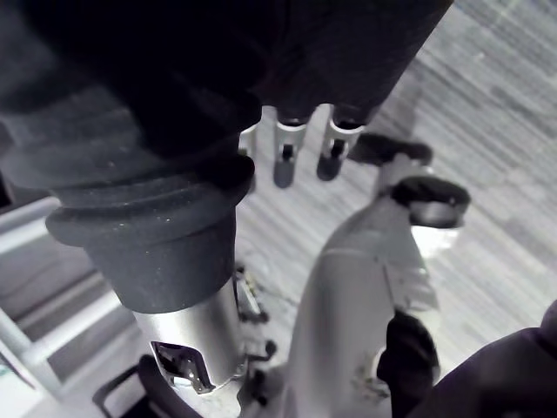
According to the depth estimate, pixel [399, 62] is 9 centimeters from the camera.
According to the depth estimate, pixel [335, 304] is 21 centimeters from the camera.
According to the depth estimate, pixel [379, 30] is 8 centimeters from the camera.
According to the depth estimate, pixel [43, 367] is 78 centimeters from the camera.
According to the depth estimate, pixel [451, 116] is 50 centimeters from the camera.
